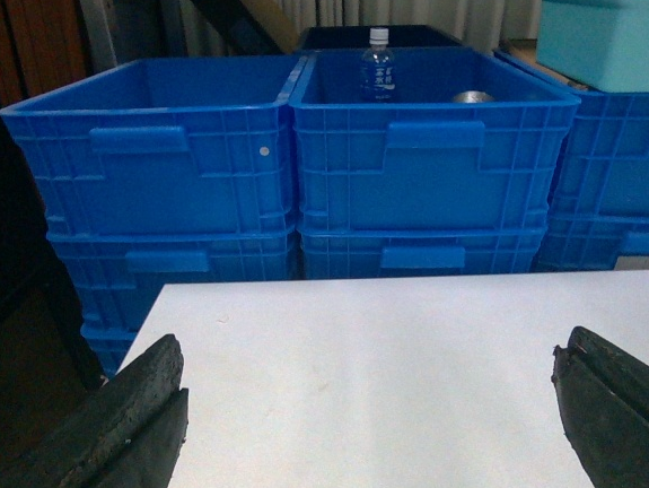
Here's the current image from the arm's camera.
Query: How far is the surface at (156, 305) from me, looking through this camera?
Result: 537 millimetres
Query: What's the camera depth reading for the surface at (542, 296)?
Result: 529 millimetres
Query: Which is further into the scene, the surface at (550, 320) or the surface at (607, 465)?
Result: The surface at (550, 320)
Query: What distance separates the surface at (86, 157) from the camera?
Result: 517 millimetres
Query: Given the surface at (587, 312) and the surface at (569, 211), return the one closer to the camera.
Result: The surface at (587, 312)
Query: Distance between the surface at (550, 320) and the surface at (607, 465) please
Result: 456 millimetres
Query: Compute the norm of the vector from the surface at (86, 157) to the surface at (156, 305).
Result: 184 millimetres
